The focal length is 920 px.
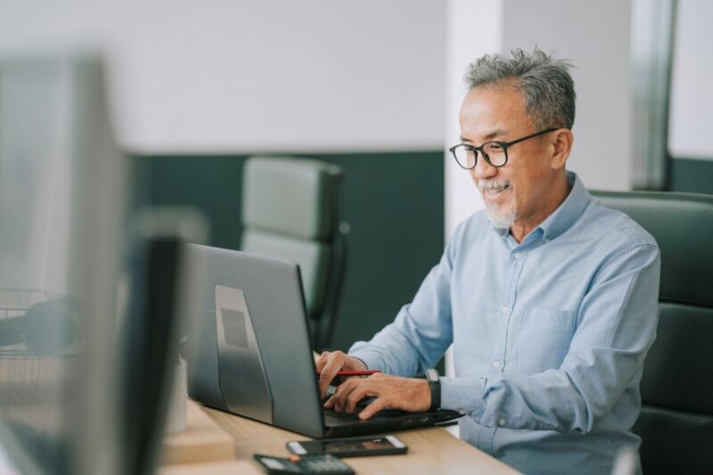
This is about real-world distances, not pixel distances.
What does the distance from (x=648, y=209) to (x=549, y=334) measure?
0.32m

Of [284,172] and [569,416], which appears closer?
[569,416]

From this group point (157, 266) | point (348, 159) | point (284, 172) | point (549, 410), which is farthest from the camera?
point (348, 159)

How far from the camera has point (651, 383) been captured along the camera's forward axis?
5.78 ft

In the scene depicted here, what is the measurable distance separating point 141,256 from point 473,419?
3.81ft

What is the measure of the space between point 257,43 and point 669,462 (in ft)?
8.11

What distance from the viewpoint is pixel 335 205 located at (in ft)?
8.17

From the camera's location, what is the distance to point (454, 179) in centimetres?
332

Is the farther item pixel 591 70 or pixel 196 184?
pixel 196 184

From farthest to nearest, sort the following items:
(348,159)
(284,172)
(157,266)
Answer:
(348,159) → (284,172) → (157,266)

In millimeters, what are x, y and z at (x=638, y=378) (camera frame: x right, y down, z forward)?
(515, 257, 1677)

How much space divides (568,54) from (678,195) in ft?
3.87

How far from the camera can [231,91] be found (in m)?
3.64

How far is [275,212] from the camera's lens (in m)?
2.63

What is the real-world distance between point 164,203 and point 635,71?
10.3ft

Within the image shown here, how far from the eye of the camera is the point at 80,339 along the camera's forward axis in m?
0.51

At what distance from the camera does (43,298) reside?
522 millimetres

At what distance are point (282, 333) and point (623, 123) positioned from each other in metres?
1.84

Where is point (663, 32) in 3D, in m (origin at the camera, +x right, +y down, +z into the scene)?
(1.11, -0.74, 3.32)

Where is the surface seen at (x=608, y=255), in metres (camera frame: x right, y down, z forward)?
(0.46, 0.03, 1.69)

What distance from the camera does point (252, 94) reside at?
3.67 meters

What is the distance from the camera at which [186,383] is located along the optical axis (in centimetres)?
162

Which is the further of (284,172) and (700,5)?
(700,5)
